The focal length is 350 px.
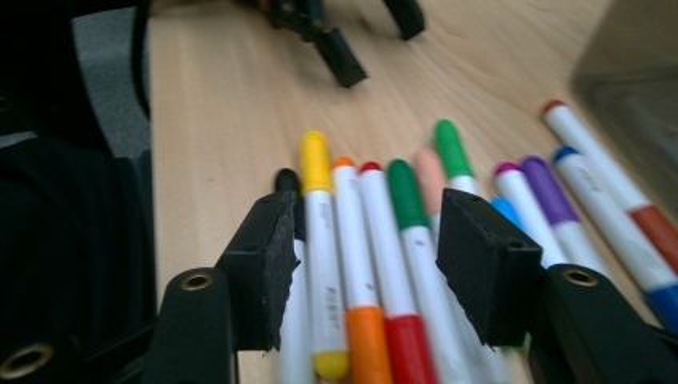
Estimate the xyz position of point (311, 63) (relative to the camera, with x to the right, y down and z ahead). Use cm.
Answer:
(-2.2, -10.2, 27.4)

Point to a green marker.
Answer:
(411, 208)

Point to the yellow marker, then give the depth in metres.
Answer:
[320,232], 0.176 metres

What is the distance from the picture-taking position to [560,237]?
17.9 centimetres

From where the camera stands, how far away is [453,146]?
206mm

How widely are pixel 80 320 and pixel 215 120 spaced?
0.138 meters

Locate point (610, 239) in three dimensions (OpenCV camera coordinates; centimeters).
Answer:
(14.5, 2.5, 18.4)

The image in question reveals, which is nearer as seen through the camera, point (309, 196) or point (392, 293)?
point (392, 293)

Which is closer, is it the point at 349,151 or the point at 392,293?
the point at 392,293

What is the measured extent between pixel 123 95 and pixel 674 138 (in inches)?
54.83

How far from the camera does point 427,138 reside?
0.760 ft

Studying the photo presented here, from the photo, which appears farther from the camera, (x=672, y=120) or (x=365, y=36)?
(x=365, y=36)

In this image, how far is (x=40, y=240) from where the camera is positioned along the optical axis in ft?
0.642

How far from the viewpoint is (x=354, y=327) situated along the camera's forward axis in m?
0.151

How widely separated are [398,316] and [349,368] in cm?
3.1

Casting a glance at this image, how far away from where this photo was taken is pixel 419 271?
0.166 metres

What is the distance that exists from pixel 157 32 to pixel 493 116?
0.916ft

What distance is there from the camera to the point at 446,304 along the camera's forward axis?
0.520 feet

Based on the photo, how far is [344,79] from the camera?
24.6 centimetres
